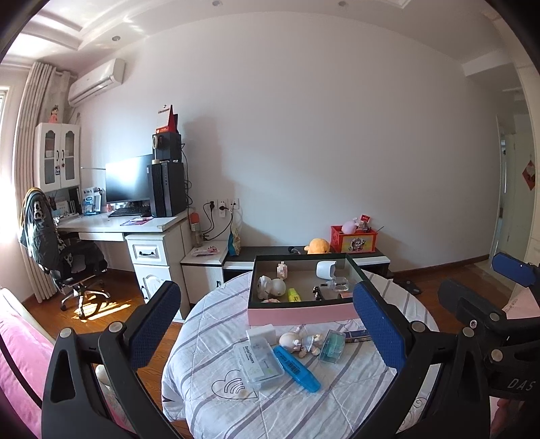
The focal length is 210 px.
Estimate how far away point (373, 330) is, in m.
0.079
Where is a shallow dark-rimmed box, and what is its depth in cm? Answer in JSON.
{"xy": [334, 308], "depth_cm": 38.4}
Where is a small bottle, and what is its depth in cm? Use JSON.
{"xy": [194, 217], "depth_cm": 153.3}
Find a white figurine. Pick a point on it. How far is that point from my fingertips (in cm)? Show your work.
Where the fingertips would meet: pixel (264, 276), depth ~ 13.1 cm
White figurine: pixel (269, 287), depth ~ 46.8 cm
Ahead = object depth - fingertip depth = 46.8 - 13.1 = 33.7 cm
Right of the fingertips ~ 1.0 cm
Down from the fingertips ~ 11.6 cm
Total distance = sqrt(ahead**2 + right**2 + down**2) = sqrt(33.7**2 + 1.0**2 + 11.6**2) = 35.7 cm
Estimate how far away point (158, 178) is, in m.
1.234
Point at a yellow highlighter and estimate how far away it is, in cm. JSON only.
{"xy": [293, 296], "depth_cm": 46.6}
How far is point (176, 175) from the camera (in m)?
1.352
